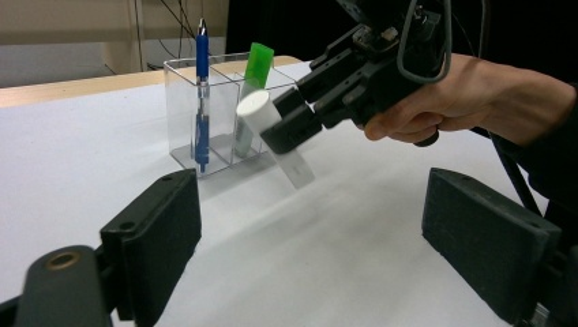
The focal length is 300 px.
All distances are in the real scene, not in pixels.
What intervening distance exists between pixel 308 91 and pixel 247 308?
6.65 inches

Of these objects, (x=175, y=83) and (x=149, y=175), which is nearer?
(x=175, y=83)

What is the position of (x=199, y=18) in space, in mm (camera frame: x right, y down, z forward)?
(-522, -852, 1722)

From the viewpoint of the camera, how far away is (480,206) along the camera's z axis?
0.253 ft

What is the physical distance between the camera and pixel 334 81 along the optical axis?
0.771 feet

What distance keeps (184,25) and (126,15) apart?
0.31 m

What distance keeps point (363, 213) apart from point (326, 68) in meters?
0.15

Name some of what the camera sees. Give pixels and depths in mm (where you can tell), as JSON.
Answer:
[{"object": "blue pen", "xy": [202, 82]}, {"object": "tube", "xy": [255, 113], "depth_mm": 204}, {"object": "holder", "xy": [180, 108], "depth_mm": 273}, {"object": "green marker", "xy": [256, 57], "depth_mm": 289}]

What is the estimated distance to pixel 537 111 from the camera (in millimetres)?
225

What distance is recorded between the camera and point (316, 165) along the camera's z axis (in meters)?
0.36

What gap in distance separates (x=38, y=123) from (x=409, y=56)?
1.233 feet

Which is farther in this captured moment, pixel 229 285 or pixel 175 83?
pixel 175 83

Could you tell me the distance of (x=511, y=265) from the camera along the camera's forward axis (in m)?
0.07

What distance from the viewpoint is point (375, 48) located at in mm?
194

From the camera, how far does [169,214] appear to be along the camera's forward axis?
2.96 inches

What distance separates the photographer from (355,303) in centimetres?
22.3

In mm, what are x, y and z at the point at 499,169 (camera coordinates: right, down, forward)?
(315, 9, 439)

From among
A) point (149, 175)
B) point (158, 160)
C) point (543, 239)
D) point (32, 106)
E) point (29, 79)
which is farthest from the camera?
point (29, 79)
